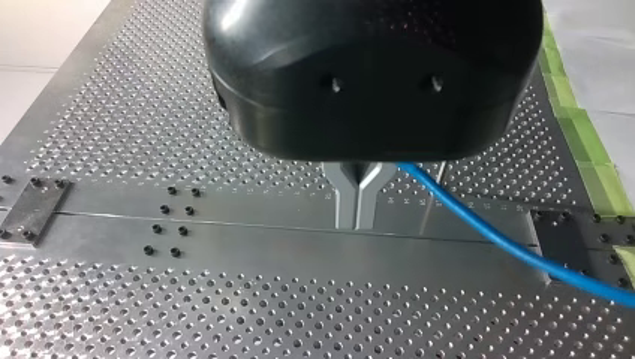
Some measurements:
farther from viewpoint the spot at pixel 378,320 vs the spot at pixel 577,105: The spot at pixel 577,105
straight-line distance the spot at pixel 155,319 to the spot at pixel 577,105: 26.4 inches
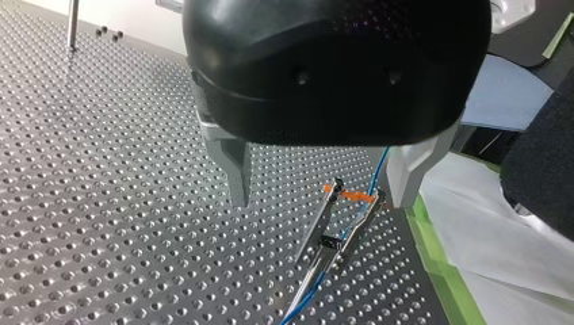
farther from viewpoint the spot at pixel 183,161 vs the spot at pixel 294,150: The spot at pixel 294,150
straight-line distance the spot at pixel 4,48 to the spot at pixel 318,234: 23.0 inches
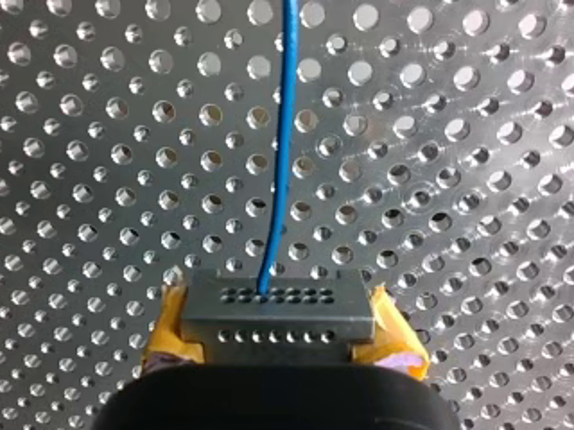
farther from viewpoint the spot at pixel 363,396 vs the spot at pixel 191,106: The spot at pixel 191,106
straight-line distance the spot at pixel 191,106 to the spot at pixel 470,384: 7.4 inches
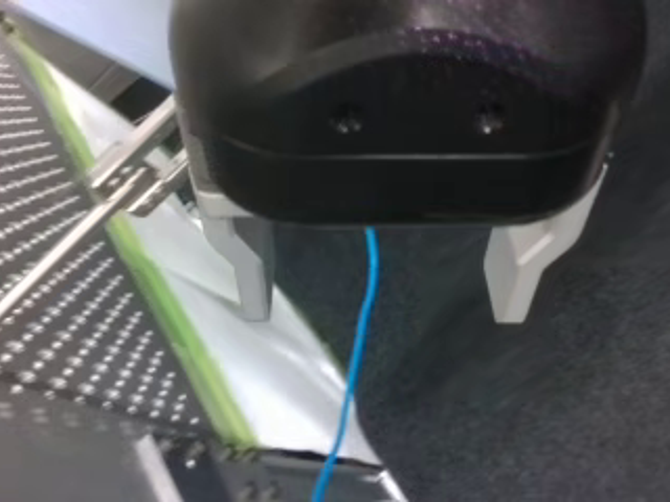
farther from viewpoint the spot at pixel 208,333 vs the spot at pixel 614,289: The spot at pixel 614,289
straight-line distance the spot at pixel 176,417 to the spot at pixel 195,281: 10.1 inches
